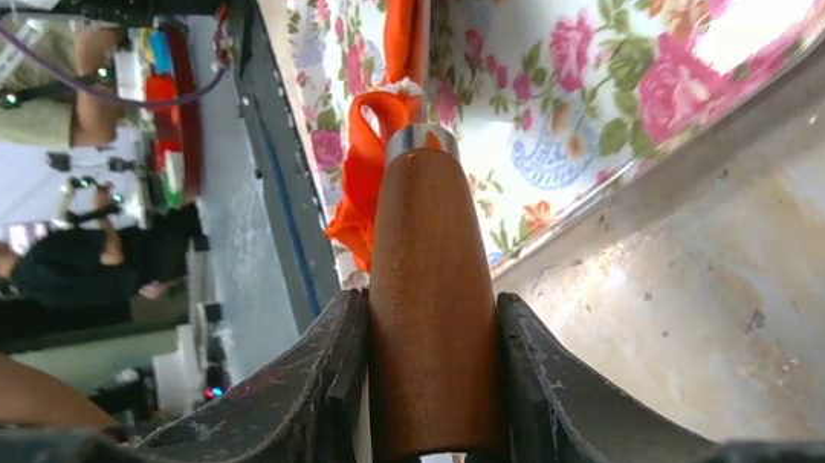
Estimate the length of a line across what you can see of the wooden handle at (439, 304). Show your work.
Real size: about 2.4 cm
Edge pixels: (370, 309), (493, 301)
Apparent size = sqrt((493 - 370)^2 + (309 - 301)^2) = 123 px
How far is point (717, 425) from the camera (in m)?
0.15
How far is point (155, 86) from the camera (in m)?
1.04
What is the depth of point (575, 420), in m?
0.08
